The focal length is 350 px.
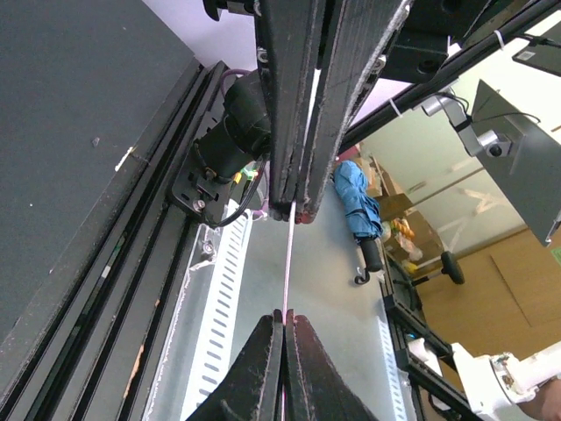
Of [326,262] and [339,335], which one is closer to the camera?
[339,335]

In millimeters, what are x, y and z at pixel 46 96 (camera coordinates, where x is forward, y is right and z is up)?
(313, -216, 107)

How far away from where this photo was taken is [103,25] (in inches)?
16.97

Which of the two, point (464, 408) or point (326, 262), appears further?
point (464, 408)

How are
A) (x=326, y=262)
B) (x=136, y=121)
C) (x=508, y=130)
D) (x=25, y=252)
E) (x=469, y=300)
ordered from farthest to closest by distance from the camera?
(x=469, y=300), (x=508, y=130), (x=326, y=262), (x=136, y=121), (x=25, y=252)

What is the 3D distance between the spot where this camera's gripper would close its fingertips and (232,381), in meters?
0.039

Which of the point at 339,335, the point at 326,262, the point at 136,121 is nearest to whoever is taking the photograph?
the point at 136,121

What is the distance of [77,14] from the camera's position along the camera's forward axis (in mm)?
402

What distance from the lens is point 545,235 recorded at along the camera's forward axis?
72.0 centimetres

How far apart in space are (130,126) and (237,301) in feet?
0.741

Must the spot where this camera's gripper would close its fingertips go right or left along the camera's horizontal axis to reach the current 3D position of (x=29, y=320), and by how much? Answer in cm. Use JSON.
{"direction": "left", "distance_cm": 16.3}

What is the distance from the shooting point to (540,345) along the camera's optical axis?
2.437 m

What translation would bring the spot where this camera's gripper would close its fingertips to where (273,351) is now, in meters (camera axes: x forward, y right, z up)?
(-0.024, -0.002, 0.004)

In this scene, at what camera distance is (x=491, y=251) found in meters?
3.346

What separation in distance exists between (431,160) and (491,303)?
139.6 cm

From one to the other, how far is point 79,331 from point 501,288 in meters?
3.456

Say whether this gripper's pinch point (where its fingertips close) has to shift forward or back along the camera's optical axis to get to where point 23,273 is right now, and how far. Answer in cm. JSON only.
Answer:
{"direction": "forward", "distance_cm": 13.3}

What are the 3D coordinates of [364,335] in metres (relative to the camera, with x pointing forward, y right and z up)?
(0.572, 0.138, -0.203)

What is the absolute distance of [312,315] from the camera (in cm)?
48.1

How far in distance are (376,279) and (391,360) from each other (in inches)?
7.16

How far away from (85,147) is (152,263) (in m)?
0.125

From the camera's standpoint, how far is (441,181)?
3.426 metres

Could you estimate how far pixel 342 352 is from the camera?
494 mm

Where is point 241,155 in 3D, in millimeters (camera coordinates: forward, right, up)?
(409, -47, 68)

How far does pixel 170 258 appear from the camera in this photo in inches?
13.08

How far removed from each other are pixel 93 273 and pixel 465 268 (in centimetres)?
371.6

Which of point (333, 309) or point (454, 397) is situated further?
point (454, 397)
